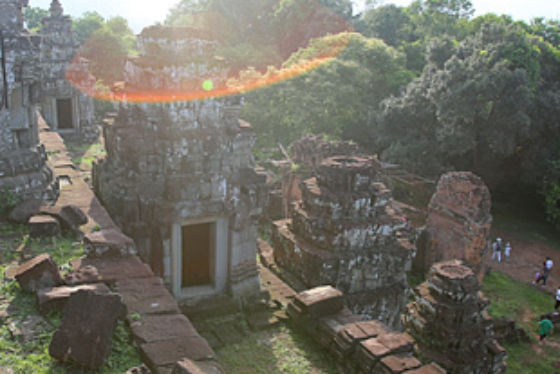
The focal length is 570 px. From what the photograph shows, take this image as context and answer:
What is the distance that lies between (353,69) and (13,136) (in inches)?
823

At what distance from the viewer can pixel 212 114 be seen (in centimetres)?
901

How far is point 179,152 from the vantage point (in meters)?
8.78

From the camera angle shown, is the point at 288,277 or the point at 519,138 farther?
the point at 519,138

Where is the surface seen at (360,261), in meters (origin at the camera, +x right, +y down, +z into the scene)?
(1.47, 1.40, 10.74)

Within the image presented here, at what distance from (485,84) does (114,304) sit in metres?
20.0

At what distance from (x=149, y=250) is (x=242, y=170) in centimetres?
200

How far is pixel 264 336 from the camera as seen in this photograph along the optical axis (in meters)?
8.32

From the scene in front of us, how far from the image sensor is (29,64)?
881cm

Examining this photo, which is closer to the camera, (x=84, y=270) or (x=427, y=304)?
(x=84, y=270)

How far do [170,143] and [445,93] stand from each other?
17.1 meters

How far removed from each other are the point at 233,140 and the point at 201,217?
4.44 feet

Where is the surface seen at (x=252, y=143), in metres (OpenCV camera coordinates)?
(-0.50, -0.71, 9.40)

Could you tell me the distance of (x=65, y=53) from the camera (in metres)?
18.8

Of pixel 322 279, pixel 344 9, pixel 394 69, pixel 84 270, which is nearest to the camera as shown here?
pixel 84 270

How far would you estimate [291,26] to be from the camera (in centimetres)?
4399

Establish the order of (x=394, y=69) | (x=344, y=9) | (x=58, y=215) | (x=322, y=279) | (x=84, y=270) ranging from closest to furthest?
1. (x=84, y=270)
2. (x=58, y=215)
3. (x=322, y=279)
4. (x=394, y=69)
5. (x=344, y=9)

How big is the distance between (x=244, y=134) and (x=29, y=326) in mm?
4664

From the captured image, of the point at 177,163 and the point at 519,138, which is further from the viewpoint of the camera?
the point at 519,138

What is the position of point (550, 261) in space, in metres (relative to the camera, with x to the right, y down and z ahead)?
(9.06, 2.54, 19.94)

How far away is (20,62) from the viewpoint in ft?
28.5

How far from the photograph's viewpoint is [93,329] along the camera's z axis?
5363 millimetres

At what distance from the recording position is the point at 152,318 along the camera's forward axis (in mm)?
6182
